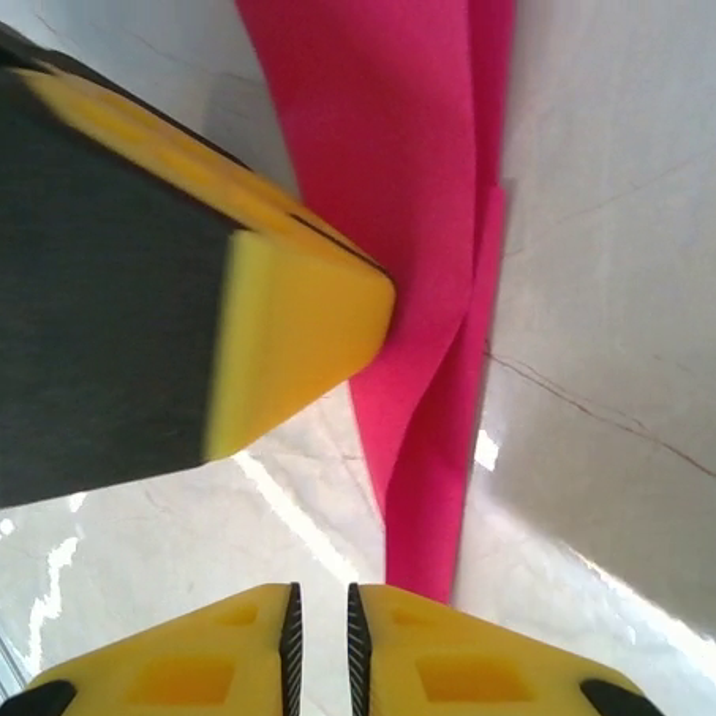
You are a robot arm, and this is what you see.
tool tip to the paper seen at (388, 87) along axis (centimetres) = 4.7
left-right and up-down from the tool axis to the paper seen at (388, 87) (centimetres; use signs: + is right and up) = [1.0, 7.1]
